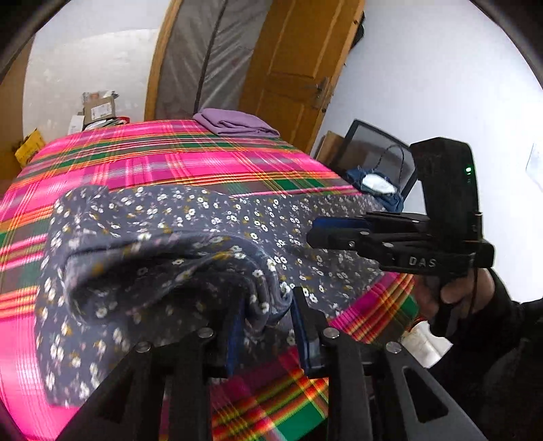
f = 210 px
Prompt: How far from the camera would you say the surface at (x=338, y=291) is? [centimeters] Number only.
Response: 19.7

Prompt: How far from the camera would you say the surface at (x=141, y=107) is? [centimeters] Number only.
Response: 95.3

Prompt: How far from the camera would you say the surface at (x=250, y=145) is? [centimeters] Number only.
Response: 48.7

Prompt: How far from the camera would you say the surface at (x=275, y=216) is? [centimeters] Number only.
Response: 26.2

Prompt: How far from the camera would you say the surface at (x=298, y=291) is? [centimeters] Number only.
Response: 11.2

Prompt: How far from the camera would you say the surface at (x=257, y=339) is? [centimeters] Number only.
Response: 14.1

